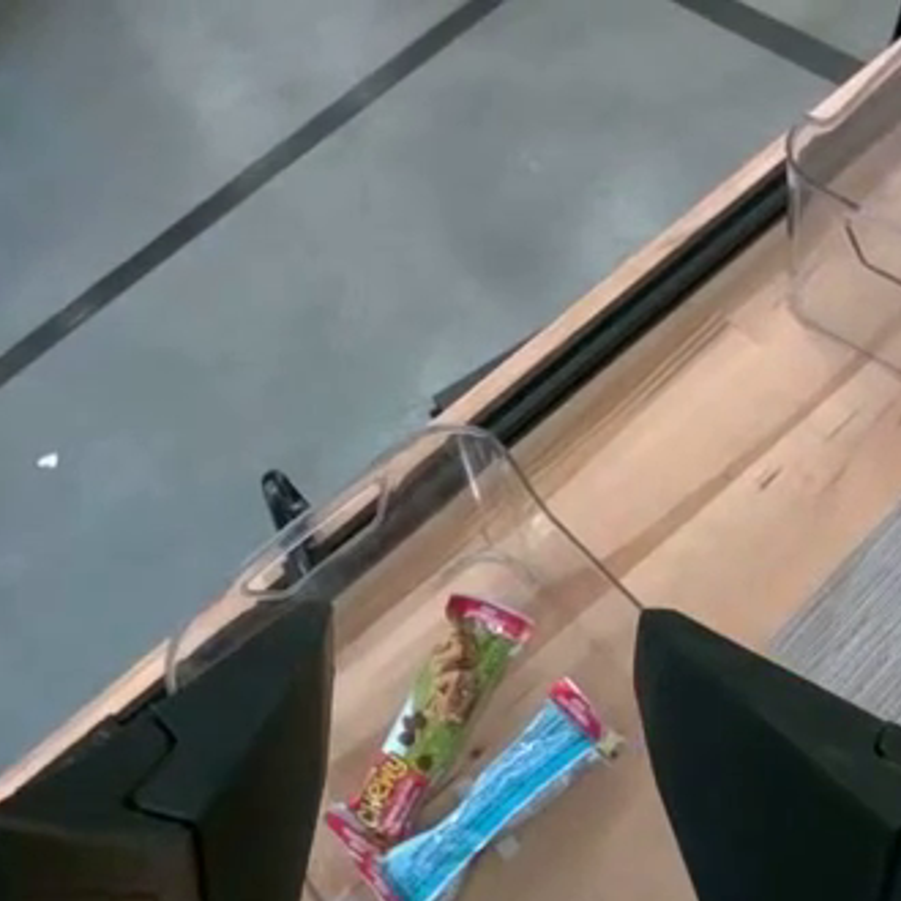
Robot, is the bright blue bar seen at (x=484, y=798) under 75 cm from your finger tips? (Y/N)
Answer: Y.
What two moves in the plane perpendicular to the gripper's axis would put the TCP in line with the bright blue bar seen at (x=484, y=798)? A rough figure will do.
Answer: Right 2 cm, down 20 cm.
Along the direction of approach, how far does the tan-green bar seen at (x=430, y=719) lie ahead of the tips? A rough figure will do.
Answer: 26 cm.
